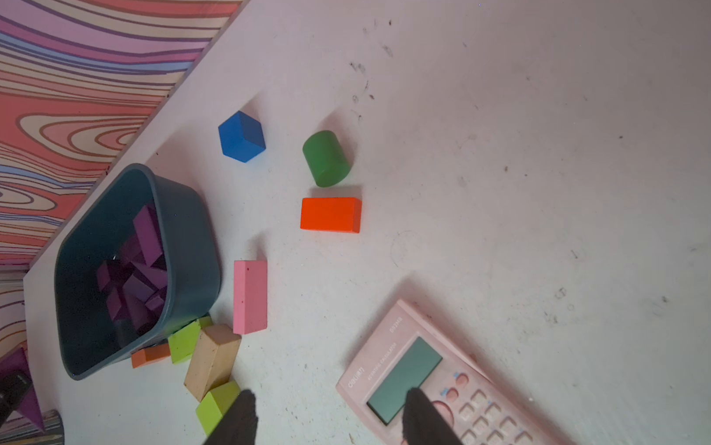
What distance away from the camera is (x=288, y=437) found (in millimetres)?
251

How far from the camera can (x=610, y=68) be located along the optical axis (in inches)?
7.32

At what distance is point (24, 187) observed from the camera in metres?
0.441

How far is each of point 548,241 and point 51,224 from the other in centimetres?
79.5

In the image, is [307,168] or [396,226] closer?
[396,226]

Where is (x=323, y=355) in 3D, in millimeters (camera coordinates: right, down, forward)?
(-28, 106, 245)

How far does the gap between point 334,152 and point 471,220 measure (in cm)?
10.9

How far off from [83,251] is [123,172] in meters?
0.166

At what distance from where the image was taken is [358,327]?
0.234 m

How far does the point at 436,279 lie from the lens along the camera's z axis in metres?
0.212

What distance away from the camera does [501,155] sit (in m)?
0.204

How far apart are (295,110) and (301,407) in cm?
25.3

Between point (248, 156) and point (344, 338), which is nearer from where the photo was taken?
point (344, 338)

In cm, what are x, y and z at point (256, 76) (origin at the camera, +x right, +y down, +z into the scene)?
(-10.6, -14.3, 31.0)

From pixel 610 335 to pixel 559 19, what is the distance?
176 mm

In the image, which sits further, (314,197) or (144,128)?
(144,128)

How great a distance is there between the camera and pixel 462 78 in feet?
0.722

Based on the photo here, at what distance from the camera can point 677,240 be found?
16.6cm

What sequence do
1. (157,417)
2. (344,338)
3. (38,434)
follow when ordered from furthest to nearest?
(38,434)
(157,417)
(344,338)

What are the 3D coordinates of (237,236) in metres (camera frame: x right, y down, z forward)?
(-0.126, 0.015, 0.300)

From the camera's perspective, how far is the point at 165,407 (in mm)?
328

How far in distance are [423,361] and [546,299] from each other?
0.081 m

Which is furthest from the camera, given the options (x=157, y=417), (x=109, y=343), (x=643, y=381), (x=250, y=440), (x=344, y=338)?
(x=109, y=343)
